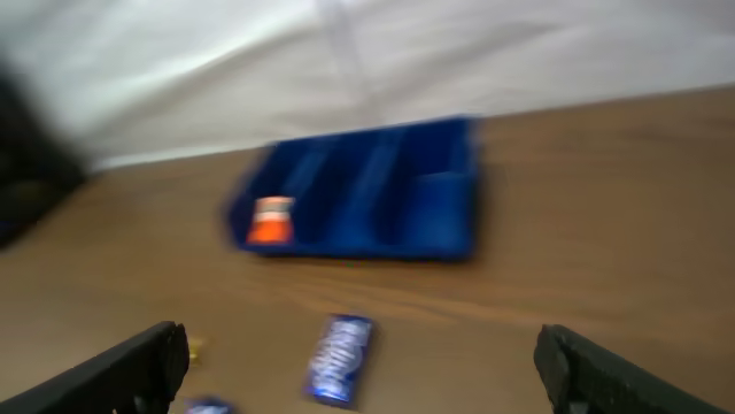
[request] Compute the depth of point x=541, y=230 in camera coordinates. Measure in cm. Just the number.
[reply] 38.0
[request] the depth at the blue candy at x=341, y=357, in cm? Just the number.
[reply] 32.4
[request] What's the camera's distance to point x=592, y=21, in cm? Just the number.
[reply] 42.4
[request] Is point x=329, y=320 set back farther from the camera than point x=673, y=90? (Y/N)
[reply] N
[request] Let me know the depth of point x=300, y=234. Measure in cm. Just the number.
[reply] 42.7
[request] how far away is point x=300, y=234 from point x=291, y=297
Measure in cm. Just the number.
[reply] 7.3
